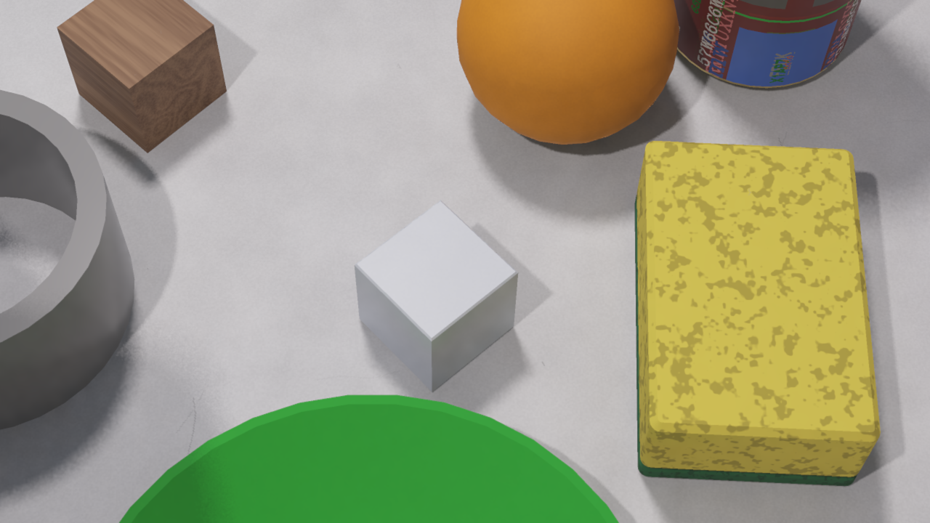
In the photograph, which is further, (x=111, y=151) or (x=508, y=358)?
(x=111, y=151)

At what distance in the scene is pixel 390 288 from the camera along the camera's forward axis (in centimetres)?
45.5

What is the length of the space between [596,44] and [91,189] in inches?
6.12

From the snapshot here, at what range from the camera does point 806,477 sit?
457 mm

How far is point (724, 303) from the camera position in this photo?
17.83 inches

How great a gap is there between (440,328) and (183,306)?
91mm

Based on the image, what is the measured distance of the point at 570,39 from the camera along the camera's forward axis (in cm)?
47.1

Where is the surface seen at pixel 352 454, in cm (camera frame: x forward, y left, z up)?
(44.8, 3.2, -5.5)

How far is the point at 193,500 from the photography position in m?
0.437

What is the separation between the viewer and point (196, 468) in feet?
1.437

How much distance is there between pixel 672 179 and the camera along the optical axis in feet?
1.557

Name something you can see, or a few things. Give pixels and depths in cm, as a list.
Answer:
- cube [436, 295]: 45.4 cm

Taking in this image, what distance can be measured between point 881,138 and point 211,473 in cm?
24.9

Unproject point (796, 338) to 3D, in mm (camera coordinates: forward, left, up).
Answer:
(447, -95, -22)

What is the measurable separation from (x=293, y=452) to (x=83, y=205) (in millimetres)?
93

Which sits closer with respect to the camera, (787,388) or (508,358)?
(787,388)

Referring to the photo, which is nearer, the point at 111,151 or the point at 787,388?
the point at 787,388

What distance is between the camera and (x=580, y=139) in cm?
49.9
